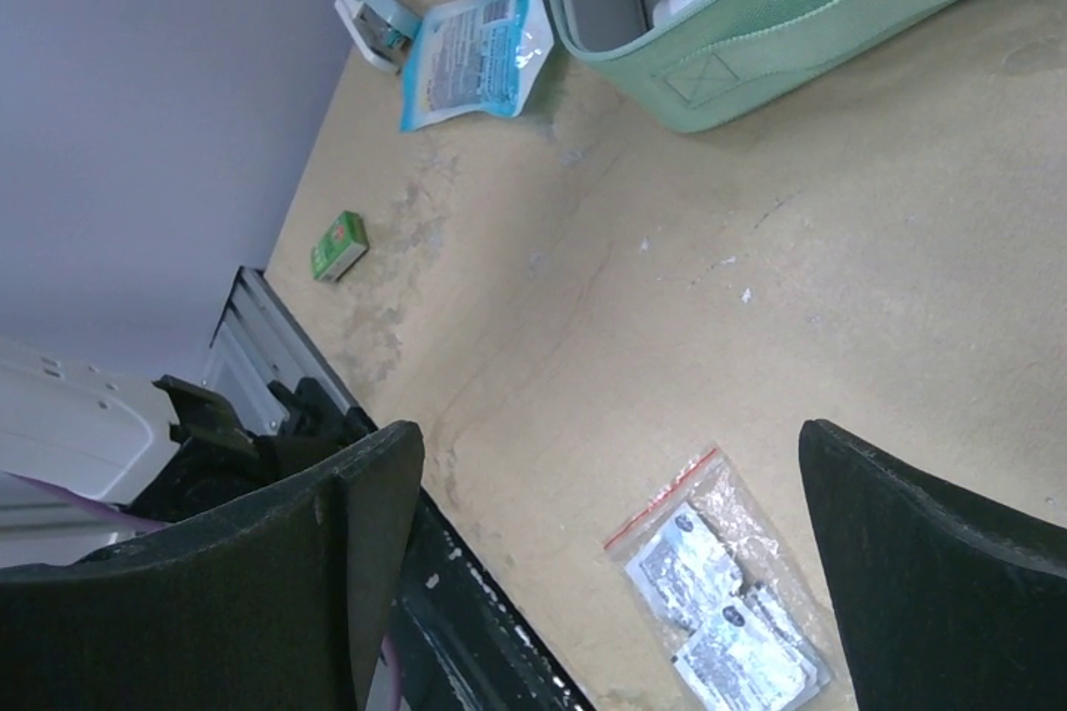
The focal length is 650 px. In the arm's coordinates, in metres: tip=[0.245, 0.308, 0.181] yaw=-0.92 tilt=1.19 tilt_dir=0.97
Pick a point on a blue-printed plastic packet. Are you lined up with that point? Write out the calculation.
Blue-printed plastic packet: pixel (485, 40)
Spot straight below the gripper: (850, 456)
Offset right in the image ≈ -0.216 m
Offset up in the image ≈ 0.286 m
Image right, in the arm's axes = (cos(yaw), sin(yaw)) = (cos(-0.92), sin(-0.92)) = (0.606, -0.796)
Image up, in the arm's axes = (-sin(yaw), cos(yaw)) = (0.796, 0.606)
Move = offset right × image right + offset up × image up = -0.216 × (0.606, -0.796) + 0.286 × (0.796, 0.606) = (0.097, 0.345) m
Target = tip + move = (0.245, 0.308) + (0.097, 0.345) = (0.342, 0.653) m
Length of the move = √(0.097² + 0.345²) = 0.358 m
Lined up (within 0.02 m)? 0.358 ≥ 0.02, so no
